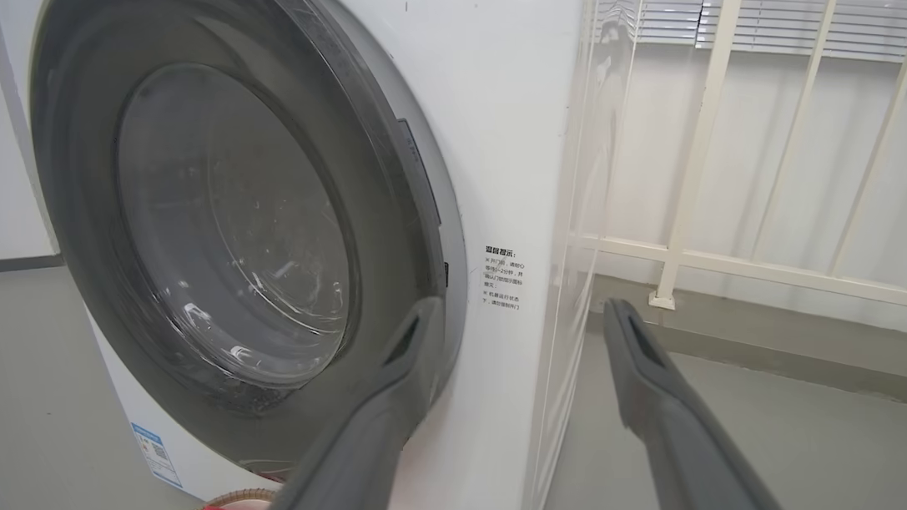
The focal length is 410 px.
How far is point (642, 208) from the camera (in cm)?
111.1
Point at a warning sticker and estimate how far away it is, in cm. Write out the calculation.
Pixel: (503, 277)
Edge pixels: (481, 277), (523, 277)
Apparent span = 523 - 481 = 42 px
Real span ≈ 3.2 cm
Distance = focal length × real span / apparent span = 410 × 3.2 / 42 = 31.2 cm
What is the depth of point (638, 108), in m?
1.034
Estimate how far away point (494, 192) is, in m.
0.281
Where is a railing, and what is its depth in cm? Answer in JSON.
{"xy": [699, 143], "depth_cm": 95.0}
